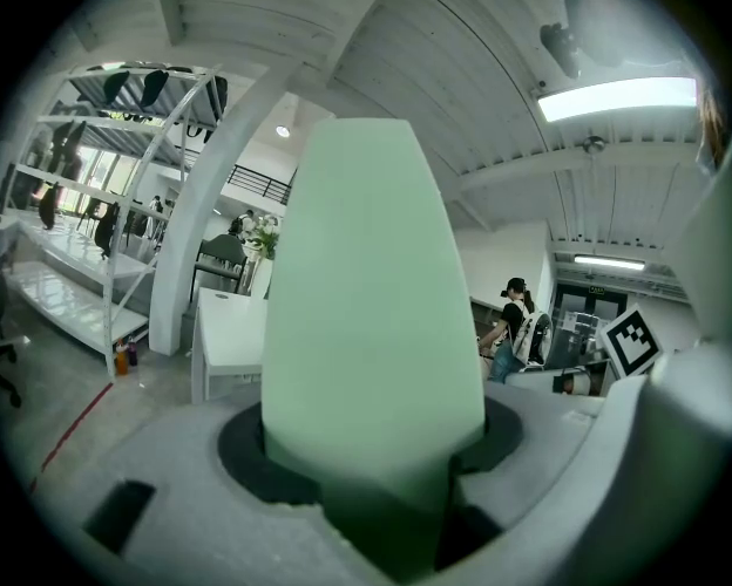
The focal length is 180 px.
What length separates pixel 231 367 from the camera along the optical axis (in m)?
0.282

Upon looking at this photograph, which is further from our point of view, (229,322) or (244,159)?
(244,159)

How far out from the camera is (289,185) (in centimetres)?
598.1

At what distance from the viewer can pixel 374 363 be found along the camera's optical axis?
2.62 inches

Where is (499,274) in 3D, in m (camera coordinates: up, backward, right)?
(0.283, -2.454, 2.145)

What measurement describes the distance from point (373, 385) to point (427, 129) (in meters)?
2.409

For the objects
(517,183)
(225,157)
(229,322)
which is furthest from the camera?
(517,183)

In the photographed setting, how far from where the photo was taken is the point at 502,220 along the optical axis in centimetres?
250.4

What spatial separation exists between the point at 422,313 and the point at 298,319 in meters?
0.050

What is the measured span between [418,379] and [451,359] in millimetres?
16

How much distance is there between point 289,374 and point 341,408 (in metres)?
0.026

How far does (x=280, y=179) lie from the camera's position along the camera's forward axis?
575.5 cm

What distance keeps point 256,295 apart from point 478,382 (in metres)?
0.858

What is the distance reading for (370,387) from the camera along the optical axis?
0.066m

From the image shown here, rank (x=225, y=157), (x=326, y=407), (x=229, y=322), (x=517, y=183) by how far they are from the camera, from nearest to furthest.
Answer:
(x=326, y=407) < (x=229, y=322) < (x=225, y=157) < (x=517, y=183)

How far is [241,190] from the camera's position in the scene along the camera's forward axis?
4.976 m

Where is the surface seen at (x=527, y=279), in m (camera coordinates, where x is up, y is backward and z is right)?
(0.186, -2.079, 2.385)

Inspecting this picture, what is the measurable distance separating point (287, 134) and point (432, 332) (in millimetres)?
7549

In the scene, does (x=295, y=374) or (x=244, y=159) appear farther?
(x=244, y=159)

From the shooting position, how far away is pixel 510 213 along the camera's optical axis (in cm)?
225.4

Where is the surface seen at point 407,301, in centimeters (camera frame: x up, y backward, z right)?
(-0.4, -6.9, 1.7)

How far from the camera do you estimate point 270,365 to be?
0.067m
